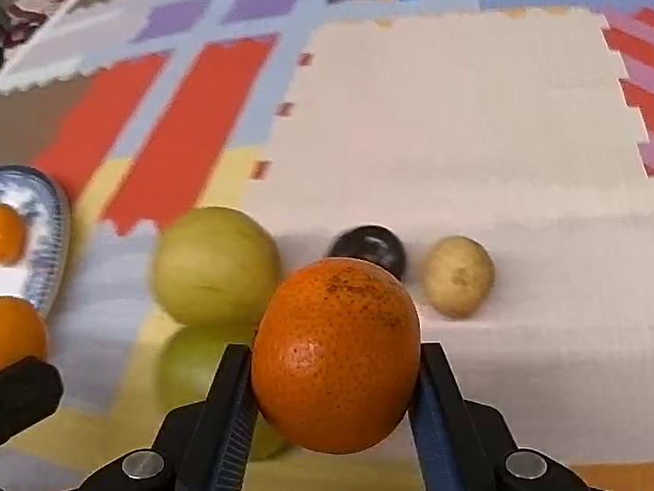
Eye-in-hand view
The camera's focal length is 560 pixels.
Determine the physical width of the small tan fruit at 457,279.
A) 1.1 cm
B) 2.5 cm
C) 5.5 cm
B) 2.5 cm
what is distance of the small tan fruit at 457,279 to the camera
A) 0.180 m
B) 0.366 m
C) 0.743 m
A) 0.180 m
